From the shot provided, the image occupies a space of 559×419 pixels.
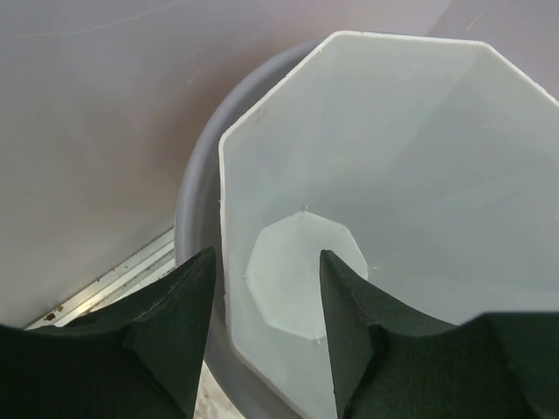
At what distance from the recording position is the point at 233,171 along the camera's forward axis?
18.9cm

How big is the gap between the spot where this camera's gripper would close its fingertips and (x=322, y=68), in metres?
0.110

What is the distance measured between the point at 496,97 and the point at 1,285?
37.8 cm

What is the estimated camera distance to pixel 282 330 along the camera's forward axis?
0.421 meters

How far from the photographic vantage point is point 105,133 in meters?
0.200

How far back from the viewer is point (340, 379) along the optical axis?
3.83 inches

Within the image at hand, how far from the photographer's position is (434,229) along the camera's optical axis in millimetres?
315

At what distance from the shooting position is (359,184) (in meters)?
0.347

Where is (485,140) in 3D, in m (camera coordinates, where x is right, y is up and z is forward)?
(0.140, 0.051, 0.234)

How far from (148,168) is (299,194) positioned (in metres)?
0.168

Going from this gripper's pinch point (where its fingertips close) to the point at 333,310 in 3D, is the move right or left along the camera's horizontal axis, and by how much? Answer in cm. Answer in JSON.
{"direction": "right", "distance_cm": 2.3}

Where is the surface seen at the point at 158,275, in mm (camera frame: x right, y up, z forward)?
(-153, -76, 421)

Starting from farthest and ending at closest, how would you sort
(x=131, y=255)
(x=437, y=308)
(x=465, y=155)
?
1. (x=131, y=255)
2. (x=437, y=308)
3. (x=465, y=155)

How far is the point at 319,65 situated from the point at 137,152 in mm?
140

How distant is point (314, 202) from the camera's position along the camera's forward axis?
416mm

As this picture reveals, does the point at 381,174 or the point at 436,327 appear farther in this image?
the point at 381,174

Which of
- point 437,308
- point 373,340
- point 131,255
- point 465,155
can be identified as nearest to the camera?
point 373,340

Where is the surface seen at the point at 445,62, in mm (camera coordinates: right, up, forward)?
(96, 89, 200)

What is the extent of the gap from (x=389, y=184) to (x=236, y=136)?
206mm

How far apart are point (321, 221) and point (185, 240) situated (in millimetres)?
318

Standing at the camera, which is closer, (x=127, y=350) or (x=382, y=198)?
(x=127, y=350)

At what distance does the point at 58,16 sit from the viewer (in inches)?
5.02

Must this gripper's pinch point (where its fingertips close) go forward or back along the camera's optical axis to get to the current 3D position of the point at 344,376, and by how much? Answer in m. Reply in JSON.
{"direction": "back", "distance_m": 0.058}

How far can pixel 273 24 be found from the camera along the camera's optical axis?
224mm

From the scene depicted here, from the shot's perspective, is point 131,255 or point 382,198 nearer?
point 382,198

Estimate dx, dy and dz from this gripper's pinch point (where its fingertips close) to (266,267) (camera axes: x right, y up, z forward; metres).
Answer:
(-0.013, -0.050, 0.289)

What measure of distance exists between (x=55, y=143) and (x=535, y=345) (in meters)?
0.212
